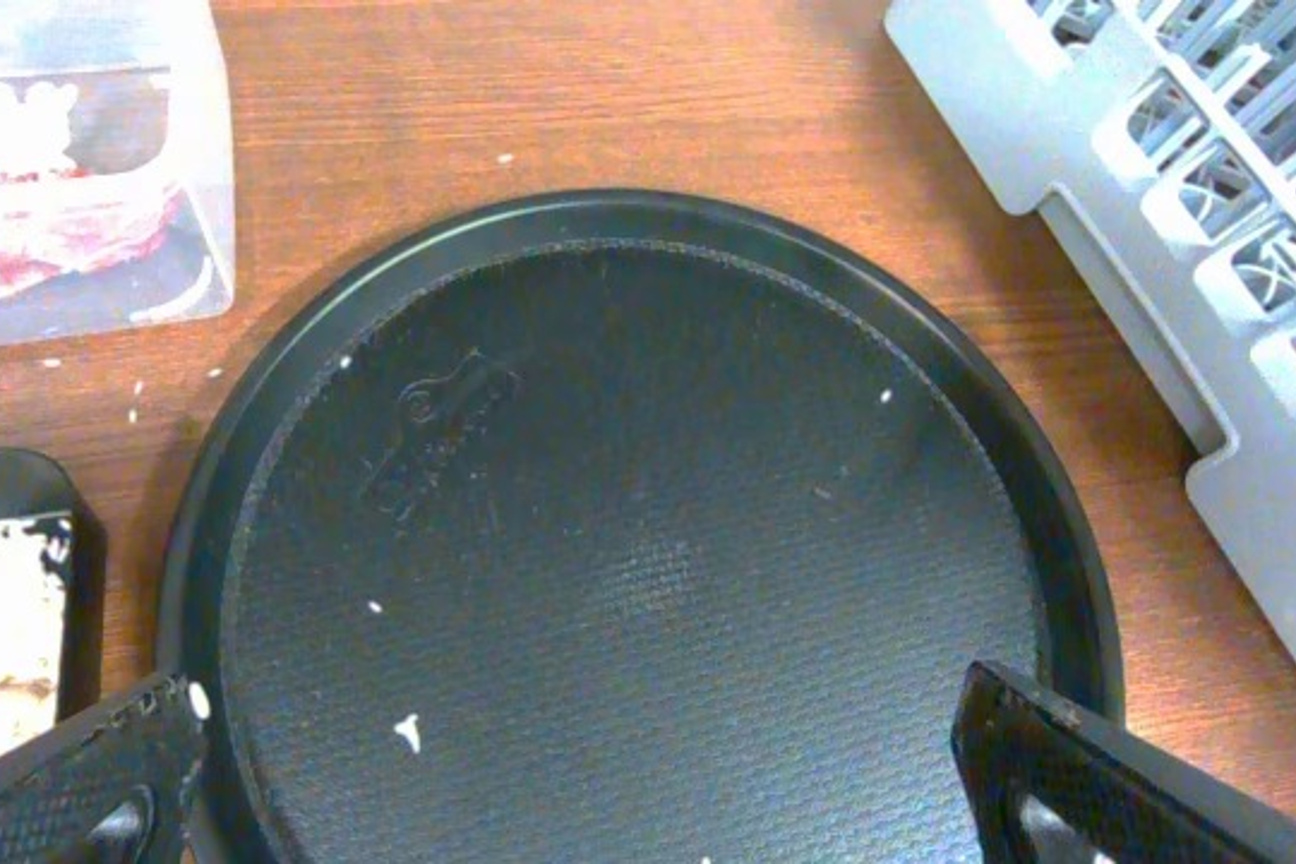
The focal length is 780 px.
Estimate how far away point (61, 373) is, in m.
0.330
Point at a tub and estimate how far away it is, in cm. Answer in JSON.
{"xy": [176, 145], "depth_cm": 25.9}
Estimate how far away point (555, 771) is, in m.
0.282
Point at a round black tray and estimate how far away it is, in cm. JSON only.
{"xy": [632, 529], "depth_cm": 32.3}
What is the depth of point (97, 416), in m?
0.323
